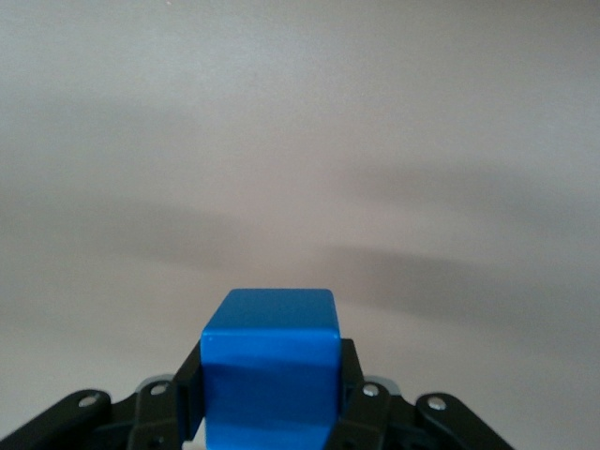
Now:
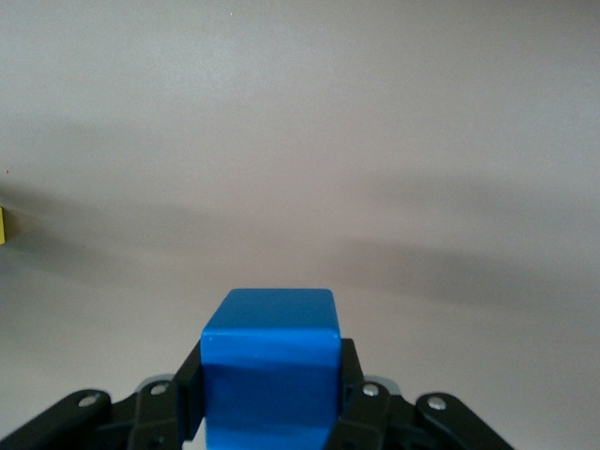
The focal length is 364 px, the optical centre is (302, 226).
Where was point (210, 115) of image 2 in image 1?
[145, 128]
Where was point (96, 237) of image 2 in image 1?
[17, 264]
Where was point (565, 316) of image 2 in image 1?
[568, 382]
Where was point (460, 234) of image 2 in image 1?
[444, 282]
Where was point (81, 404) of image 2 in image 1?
on the gripper
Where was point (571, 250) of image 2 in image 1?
[578, 306]
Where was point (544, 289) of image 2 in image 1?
[543, 349]
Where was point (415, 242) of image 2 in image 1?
[390, 288]
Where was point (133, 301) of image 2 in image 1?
[64, 338]
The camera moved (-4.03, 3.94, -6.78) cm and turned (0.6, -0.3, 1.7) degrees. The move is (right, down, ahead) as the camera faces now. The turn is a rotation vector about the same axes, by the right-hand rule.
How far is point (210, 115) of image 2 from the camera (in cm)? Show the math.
In image 1: (145, 128)
Lens distortion: small
With the camera's turn undone = (145, 128) rotated by (-0.6, 0.3, -1.7) degrees = (145, 137)
Parallax in x = 145 - 210 = -65 px
Pixels from centre = 145 - 302 = -157 px
Depth = (focal length × move right - pixels from centre × move ahead) / parallax = (364 × (-4.03) - (-157) × (-6.78)) / (-65) = (-1466.92 - 1064.46) / (-65) = -2531.38 / (-65) = 38.9 cm
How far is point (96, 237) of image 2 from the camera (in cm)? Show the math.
In image 1: (17, 264)
Lens distortion: small
With the camera's turn undone = (17, 264) rotated by (-0.6, 0.3, -1.7) degrees = (21, 276)
Parallax in x = 21 - 96 = -75 px
Pixels from centre = 21 - 302 = -281 px
Depth = (focal length × move right - pixels from centre × move ahead) / parallax = (364 × (-4.03) - (-281) × (-6.78)) / (-75) = (-1466.92 - 1905.18) / (-75) = -3372.1 / (-75) = 45.0 cm
